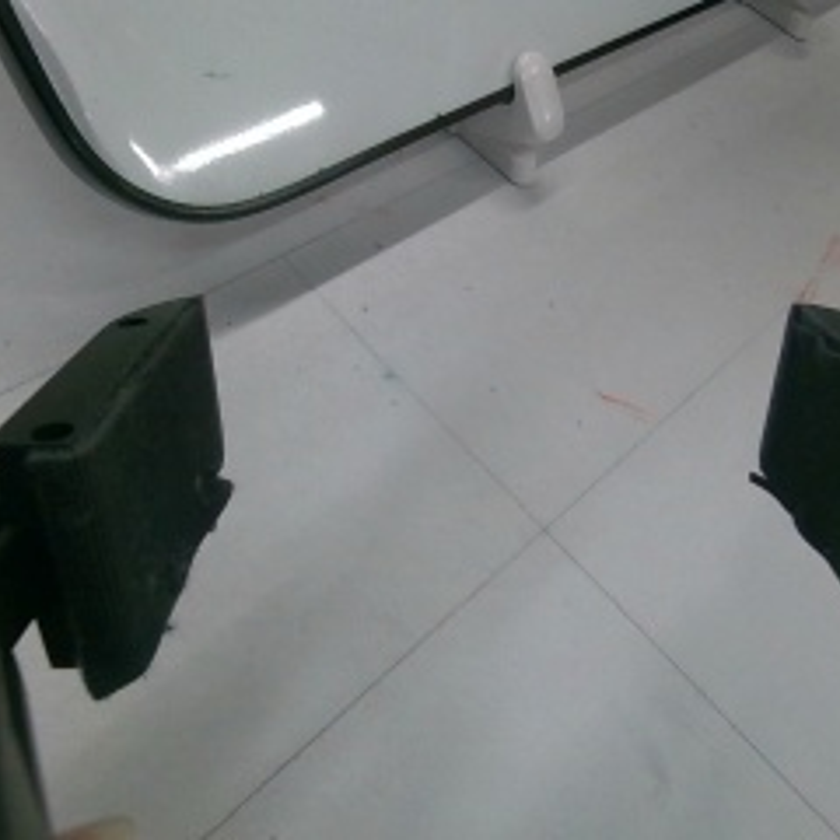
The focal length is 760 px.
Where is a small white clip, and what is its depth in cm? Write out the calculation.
Location: (505, 131)
Edges: (491, 160), (554, 85)
Size in the image = √((554 − 491)² + (160 − 85)²) = 98 px
True size ≈ 2.7 cm
Depth = focal length × true size / size in the image = 760 × 2.7 / 98 = 20.9 cm
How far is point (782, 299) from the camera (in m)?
0.221
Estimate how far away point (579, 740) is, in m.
0.141
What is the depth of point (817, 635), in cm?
16.5
